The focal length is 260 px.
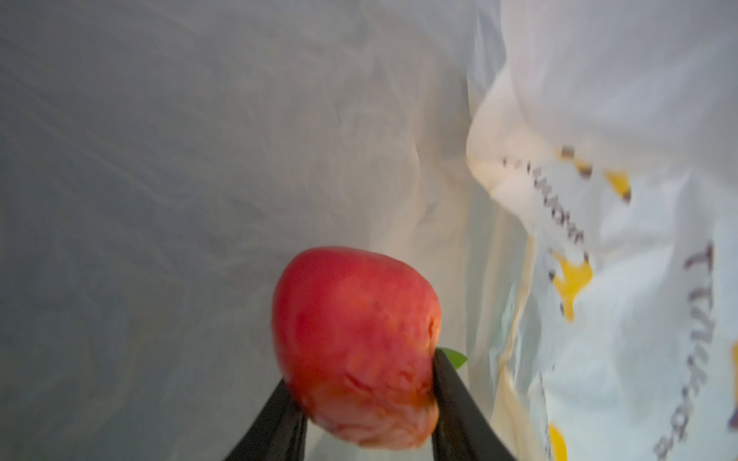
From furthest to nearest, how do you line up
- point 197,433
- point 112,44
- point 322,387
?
point 197,433 > point 112,44 > point 322,387

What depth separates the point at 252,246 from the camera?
12.2 cm

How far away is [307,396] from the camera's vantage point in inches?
2.74

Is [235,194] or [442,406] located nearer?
[442,406]

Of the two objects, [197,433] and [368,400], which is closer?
[368,400]

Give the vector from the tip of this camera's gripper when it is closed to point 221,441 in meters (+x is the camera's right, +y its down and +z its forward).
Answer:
(-0.066, 0.042, 0.022)

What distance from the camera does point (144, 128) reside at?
0.095 metres

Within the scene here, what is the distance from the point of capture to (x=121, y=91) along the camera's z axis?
9.1cm

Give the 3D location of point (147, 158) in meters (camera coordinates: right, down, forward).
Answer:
(-0.082, -0.024, 0.096)

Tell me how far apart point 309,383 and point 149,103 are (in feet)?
0.355

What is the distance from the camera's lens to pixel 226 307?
0.116m

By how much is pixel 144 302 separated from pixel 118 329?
0.43 inches

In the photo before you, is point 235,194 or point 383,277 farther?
point 235,194

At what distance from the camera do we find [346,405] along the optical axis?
69mm

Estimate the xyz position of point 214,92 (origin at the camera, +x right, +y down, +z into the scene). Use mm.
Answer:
(-64, -53, 109)

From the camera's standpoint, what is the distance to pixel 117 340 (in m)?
0.093

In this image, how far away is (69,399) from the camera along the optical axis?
3.40 inches

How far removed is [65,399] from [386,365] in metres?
0.109

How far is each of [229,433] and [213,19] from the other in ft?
0.561

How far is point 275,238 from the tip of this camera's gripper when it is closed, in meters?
0.072

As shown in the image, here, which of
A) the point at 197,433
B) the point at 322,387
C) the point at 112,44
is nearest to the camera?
the point at 322,387

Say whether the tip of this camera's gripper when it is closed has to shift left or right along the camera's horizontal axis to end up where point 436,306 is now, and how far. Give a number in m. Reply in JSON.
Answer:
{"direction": "right", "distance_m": 0.023}

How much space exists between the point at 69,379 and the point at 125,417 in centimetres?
2.3

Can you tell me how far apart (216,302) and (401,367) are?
86 millimetres

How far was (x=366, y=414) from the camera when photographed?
70 mm

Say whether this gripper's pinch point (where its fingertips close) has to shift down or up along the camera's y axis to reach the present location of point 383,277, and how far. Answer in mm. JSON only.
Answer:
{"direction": "up", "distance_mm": 36}

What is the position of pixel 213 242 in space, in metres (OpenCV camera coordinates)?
(-0.066, 0.007, 0.111)
